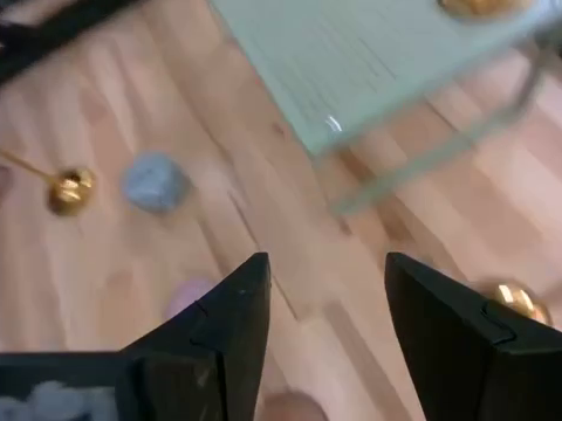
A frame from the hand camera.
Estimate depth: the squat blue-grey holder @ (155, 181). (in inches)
15.4 in
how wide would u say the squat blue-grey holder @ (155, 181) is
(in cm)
6.2 cm
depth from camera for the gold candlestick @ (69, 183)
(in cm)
46.9 cm
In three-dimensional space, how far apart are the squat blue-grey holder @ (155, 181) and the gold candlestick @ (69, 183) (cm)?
15.6 cm
